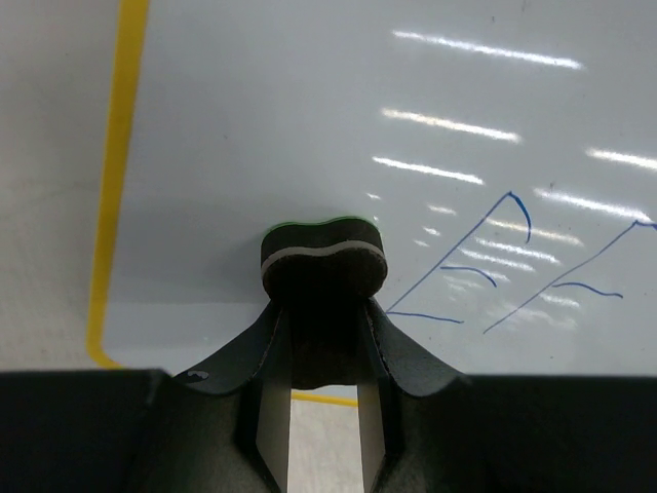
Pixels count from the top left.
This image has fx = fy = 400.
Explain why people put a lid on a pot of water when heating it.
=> A lid traps heat and steam, so the water boils faster.
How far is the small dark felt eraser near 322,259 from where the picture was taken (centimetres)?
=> around 11.9 centimeters
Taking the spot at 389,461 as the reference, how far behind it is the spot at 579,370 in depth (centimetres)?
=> around 14.4 centimeters
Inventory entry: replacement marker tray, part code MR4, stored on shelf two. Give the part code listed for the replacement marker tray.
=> The part code for the replacement marker tray is MR4.
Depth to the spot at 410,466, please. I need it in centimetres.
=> around 6.1 centimeters
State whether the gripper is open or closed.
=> Closed around an object
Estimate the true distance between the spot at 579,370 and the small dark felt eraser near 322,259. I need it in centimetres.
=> around 17.3 centimeters
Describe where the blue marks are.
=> The blue marks are on the white surface, to the right of the dark object in the gripper.
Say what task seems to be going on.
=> Wiping a whiteboard
